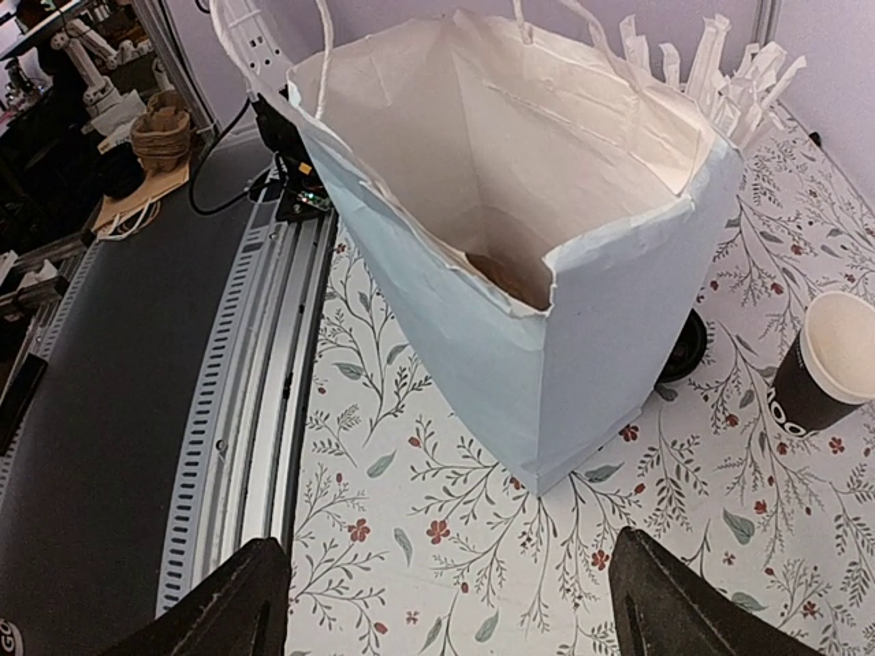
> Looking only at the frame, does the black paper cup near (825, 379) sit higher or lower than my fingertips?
higher
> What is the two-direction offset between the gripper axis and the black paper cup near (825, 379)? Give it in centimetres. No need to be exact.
right: 25 and down: 4
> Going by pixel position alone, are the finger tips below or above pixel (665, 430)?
below
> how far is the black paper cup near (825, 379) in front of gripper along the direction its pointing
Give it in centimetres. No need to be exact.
13
